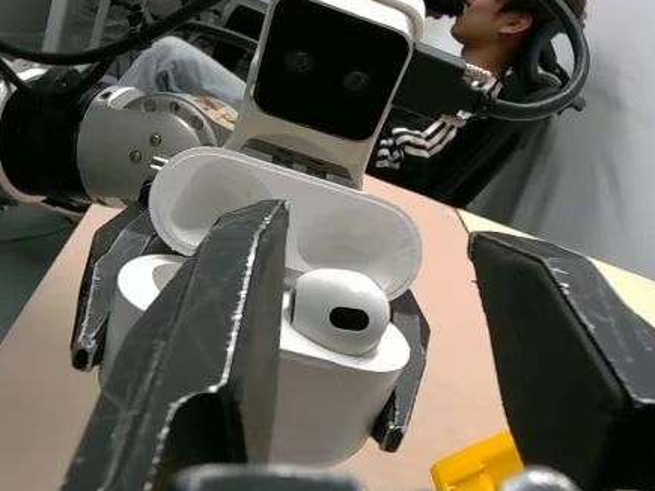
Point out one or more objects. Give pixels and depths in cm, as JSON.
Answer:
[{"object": "earbud", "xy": [341, 311], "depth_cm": 11.1}]

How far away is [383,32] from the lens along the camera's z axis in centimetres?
15.3

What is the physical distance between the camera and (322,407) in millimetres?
115

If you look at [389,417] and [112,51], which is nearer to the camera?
[389,417]

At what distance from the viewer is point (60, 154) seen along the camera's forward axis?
0.843 ft

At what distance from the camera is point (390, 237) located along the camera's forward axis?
0.508 ft

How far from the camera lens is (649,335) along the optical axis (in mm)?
65

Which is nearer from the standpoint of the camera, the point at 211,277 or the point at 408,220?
the point at 211,277

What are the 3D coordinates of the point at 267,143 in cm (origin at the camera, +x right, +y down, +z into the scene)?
(-1.8, -3.1, 17.8)

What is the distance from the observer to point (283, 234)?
91 mm

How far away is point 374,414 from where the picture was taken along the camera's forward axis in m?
0.125

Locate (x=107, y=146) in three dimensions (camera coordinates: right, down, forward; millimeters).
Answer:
(-92, -42, 249)

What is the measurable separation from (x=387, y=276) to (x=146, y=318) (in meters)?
0.092

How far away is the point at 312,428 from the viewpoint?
0.389ft

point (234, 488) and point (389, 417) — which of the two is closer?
point (234, 488)

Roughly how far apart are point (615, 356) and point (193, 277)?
47 millimetres

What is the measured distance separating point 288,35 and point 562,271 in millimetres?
107

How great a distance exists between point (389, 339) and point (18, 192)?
0.216 meters
